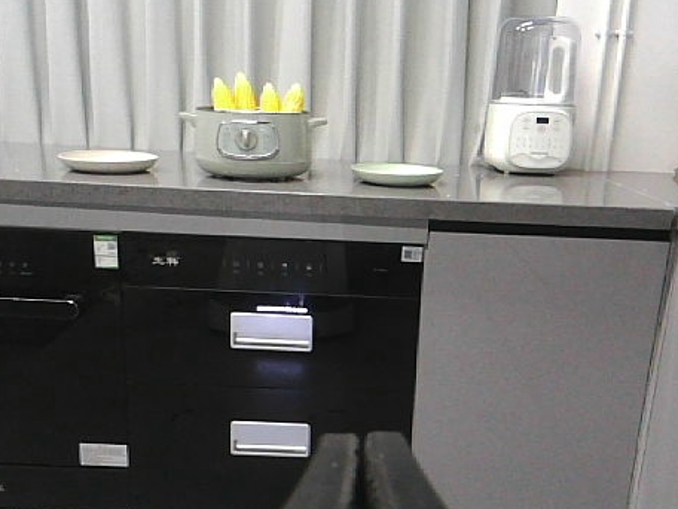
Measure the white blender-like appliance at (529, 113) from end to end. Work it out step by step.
Actual size ≈ 36.7 cm
Edge pixels: (525, 172), (538, 17)
Apparent size = sqrt((538 - 525)^2 + (172 - 17)^2) = 156 px
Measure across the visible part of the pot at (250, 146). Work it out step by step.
Actual size ≈ 12.6 cm
Edge pixels: (249, 176), (253, 111)
Apparent size = sqrt((253 - 249)^2 + (176 - 111)^2) = 65 px
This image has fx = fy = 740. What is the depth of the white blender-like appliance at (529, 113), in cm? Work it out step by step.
Distance = focal length * actual size / apparent size = 740 * 36.7 / 156 = 174.1 cm
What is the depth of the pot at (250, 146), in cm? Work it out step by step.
Distance = focal length * actual size / apparent size = 740 * 12.6 / 65 = 143.4 cm
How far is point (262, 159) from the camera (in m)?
1.458
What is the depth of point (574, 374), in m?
1.496
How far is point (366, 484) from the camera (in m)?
0.099
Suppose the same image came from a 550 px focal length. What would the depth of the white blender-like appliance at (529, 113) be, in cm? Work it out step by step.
Distance = focal length * actual size / apparent size = 550 * 36.7 / 156 = 129.4 cm
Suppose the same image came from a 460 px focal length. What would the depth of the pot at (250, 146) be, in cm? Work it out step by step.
Distance = focal length * actual size / apparent size = 460 * 12.6 / 65 = 89.2 cm
